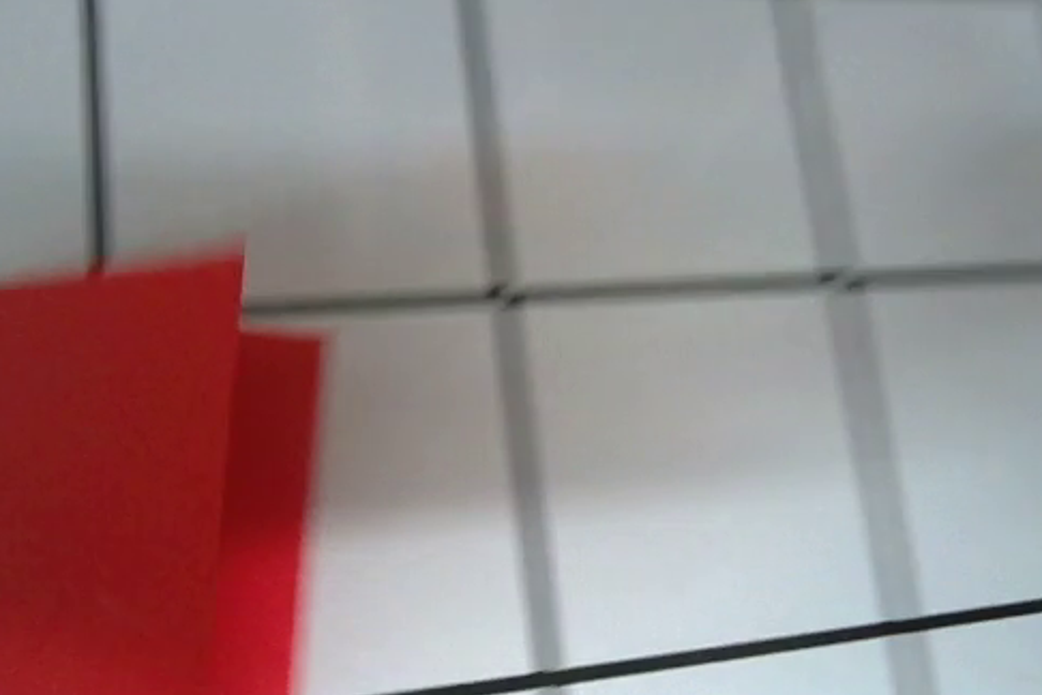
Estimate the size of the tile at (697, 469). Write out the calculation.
Actual size ≈ 9.3 cm
Endpoints: (674, 303), (722, 641)
Size in the image = √((722 − 674)² + (641 − 303)²) = 341 px
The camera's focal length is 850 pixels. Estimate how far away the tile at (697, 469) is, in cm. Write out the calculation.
Depth = focal length × actual size / size in the image = 850 × 9.3 / 341 = 23.2 cm
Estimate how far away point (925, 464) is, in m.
0.246
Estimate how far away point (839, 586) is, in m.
0.234
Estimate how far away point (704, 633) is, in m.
0.224
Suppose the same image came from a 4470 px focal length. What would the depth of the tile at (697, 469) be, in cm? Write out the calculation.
Depth = focal length × actual size / size in the image = 4470 × 9.3 / 341 = 121.9 cm
